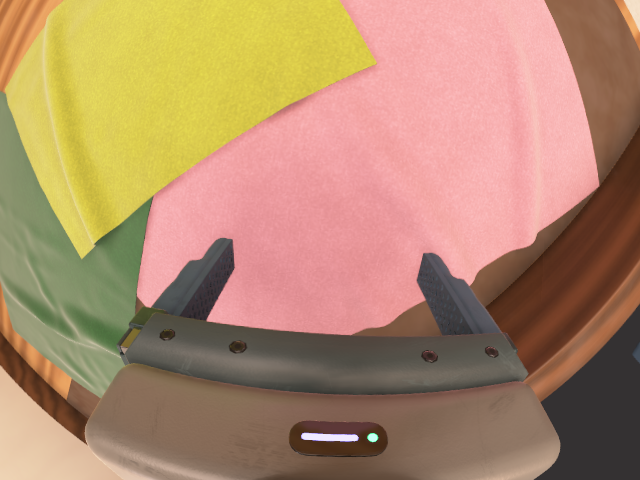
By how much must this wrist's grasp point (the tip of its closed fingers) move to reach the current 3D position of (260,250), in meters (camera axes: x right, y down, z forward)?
(-0.049, -0.004, 0.046)

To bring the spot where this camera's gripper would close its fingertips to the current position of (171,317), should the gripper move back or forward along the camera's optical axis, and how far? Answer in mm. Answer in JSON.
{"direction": "back", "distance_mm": 90}

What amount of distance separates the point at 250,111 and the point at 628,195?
326 millimetres

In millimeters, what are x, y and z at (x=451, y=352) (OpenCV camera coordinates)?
(36, 31, 69)

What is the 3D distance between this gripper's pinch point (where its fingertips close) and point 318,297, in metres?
0.069

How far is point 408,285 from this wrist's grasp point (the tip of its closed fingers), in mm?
90

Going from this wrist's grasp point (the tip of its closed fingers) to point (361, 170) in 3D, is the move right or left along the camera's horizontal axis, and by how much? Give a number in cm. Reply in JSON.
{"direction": "right", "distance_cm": 2.3}

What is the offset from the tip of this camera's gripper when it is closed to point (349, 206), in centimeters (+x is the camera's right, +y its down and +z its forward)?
(1.6, -3.5, 3.2)

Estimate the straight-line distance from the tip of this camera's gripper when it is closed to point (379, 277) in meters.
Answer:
0.069

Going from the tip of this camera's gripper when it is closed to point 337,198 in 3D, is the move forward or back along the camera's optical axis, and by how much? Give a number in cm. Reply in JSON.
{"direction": "forward", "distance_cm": 3.0}

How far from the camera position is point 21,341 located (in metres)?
0.296

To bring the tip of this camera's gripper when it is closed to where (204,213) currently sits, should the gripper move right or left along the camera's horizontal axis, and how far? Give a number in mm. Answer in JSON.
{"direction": "left", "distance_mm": 90}

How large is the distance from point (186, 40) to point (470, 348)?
9.24 inches

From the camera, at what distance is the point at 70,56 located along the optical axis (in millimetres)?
144

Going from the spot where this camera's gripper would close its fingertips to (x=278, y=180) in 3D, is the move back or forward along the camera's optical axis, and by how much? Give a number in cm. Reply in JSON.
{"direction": "forward", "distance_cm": 2.6}

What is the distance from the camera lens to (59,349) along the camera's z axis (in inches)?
11.10

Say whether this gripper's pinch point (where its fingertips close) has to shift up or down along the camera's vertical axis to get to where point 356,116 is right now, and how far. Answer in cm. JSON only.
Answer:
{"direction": "up", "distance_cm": 9.1}

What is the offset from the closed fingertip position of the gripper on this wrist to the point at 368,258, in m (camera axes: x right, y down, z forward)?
(0.032, 0.002, 0.047)

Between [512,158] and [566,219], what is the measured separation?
95 millimetres

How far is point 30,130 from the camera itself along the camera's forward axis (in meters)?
0.166
